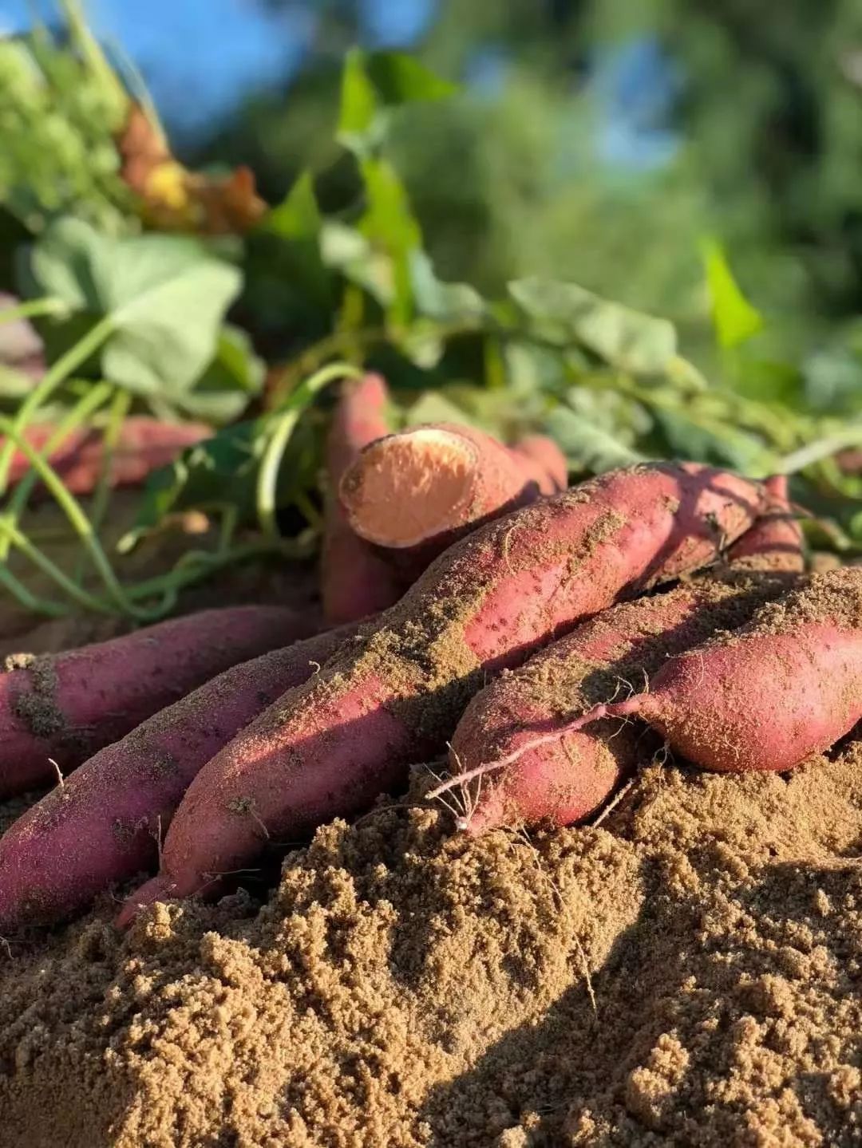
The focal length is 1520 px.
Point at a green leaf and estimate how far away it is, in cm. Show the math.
Position in the image: (140, 301)
Edge pixels: (44, 234), (214, 352)
Apparent size = sqrt((214 - 44)**2 + (352 - 234)**2) = 207 px
Actual size ~ 8.5 cm
Depth = focal length * actual size / apparent size = 1520 * 8.5 / 207 = 62.4 cm
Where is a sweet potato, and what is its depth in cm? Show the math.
Position in the image: (444, 656)
Edge pixels: (123, 914), (706, 468)
Apparent size = sqrt((706 - 123)**2 + (914 - 468)**2) = 734 px
Actual size ~ 21.1 cm
Depth = focal length * actual size / apparent size = 1520 * 21.1 / 734 = 43.7 cm
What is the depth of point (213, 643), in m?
0.489
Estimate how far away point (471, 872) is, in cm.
40.1
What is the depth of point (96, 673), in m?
0.472
